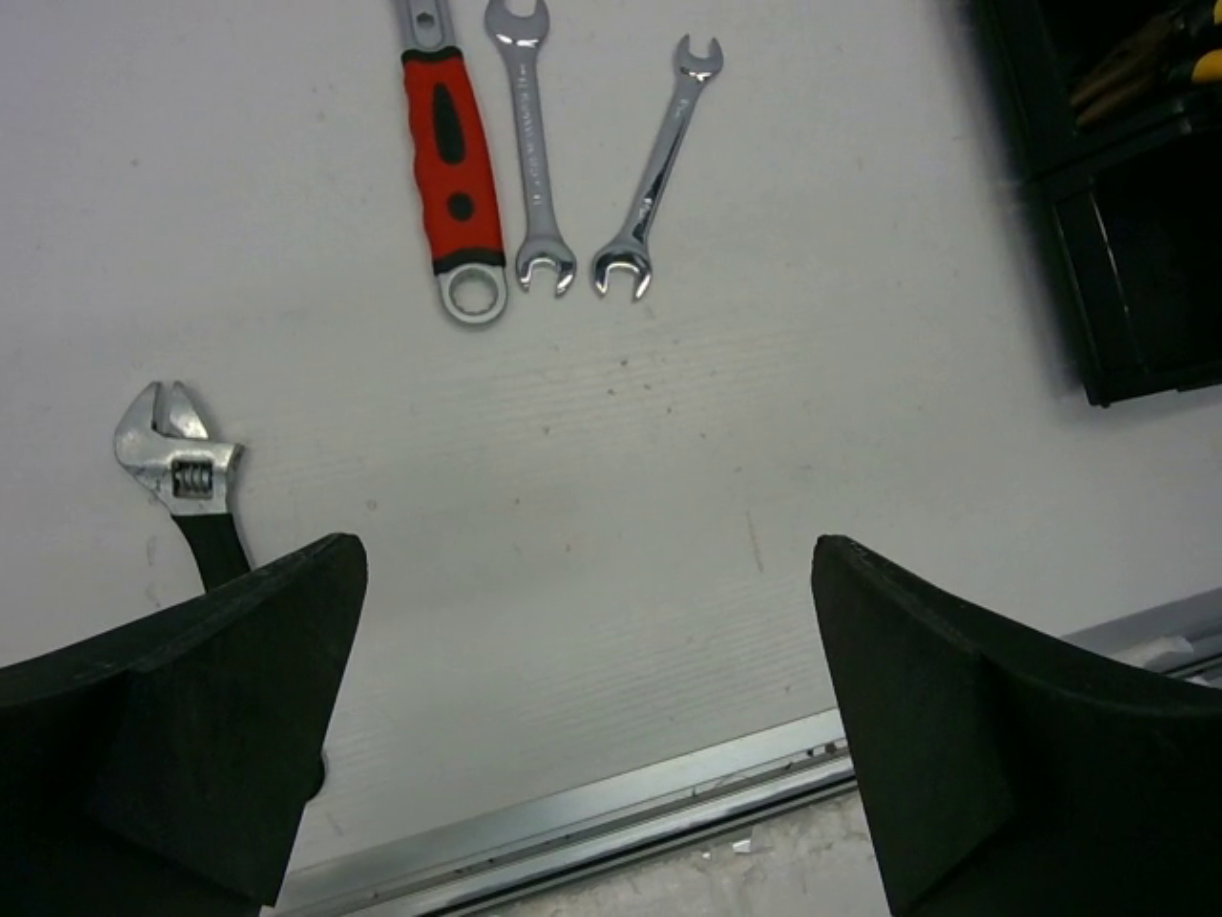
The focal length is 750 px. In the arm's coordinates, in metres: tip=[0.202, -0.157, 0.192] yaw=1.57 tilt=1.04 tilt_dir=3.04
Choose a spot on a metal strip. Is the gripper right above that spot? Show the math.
Metal strip: at (631, 799)
Going straight down, the gripper lands at: (536, 565)
Offset right in the picture ≈ 0.044 m
Offset up in the picture ≈ -0.107 m
Picture right, in the arm's axes = (cos(yaw), sin(yaw)) = (cos(1.57), sin(1.57)) = (0.001, 1.000)
Picture up, in the arm's axes = (-sin(yaw), cos(yaw)) = (-1.000, 0.001)
Move = offset right × picture right + offset up × picture up = 0.044 × (0.001, 1.000) + (-0.107) × (-1.000, 0.001) = (0.107, 0.044) m
New position = tip + move = (0.202, -0.157) + (0.107, 0.044) = (0.309, -0.113) m
Distance to move = √(0.107² + 0.044²) = 0.116 m
Lined up (within 0.02 m)? 0.116 ≥ 0.02, so no
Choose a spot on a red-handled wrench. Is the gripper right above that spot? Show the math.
Red-handled wrench: at (455, 163)
Going straight down, the gripper lands at: (536, 565)
Offset right in the picture ≈ -0.040 m
Offset up in the picture ≈ 0.183 m
Picture right, in the arm's axes = (cos(yaw), sin(yaw)) = (cos(1.57), sin(1.57)) = (0.001, 1.000)
Picture up, in the arm's axes = (-sin(yaw), cos(yaw)) = (-1.000, 0.001)
Move = offset right × picture right + offset up × picture up = -0.040 × (0.001, 1.000) + 0.183 × (-1.000, 0.001) = (-0.183, -0.040) m
New position = tip + move = (0.202, -0.157) + (-0.183, -0.040) = (0.019, -0.197) m
Distance to move = √((-0.183)² + (-0.040)²) = 0.187 m
Lined up (within 0.02 m)? 0.187 ≥ 0.02, so no
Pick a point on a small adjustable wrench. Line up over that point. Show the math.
Small adjustable wrench: at (176, 459)
Going straight down, the gripper lands at: (536, 565)
Offset right in the picture ≈ -0.153 m
Offset up in the picture ≈ 0.044 m
Picture right, in the arm's axes = (cos(yaw), sin(yaw)) = (cos(1.57), sin(1.57)) = (0.001, 1.000)
Picture up, in the arm's axes = (-sin(yaw), cos(yaw)) = (-1.000, 0.001)
Move = offset right × picture right + offset up × picture up = -0.153 × (0.001, 1.000) + 0.044 × (-1.000, 0.001) = (-0.044, -0.153) m
New position = tip + move = (0.202, -0.157) + (-0.044, -0.153) = (0.158, -0.310) m
Distance to move = √((-0.044)² + (-0.153)²) = 0.159 m
Lined up before the move (within 0.02 m)? 0.159 ≥ 0.02, so no
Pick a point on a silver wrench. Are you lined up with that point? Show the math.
Silver wrench: at (527, 163)
Going straight down, the gripper lands at: (536, 565)
Offset right in the picture ≈ -0.006 m
Offset up in the picture ≈ 0.193 m
Picture right, in the arm's axes = (cos(yaw), sin(yaw)) = (cos(1.57), sin(1.57)) = (0.001, 1.000)
Picture up, in the arm's axes = (-sin(yaw), cos(yaw)) = (-1.000, 0.001)
Move = offset right × picture right + offset up × picture up = -0.006 × (0.001, 1.000) + 0.193 × (-1.000, 0.001) = (-0.193, -0.006) m
New position = tip + move = (0.202, -0.157) + (-0.193, -0.006) = (0.009, -0.163) m
Distance to move = √((-0.193)² + (-0.006)²) = 0.193 m
Lined up (within 0.02 m)? 0.193 ≥ 0.02, so no
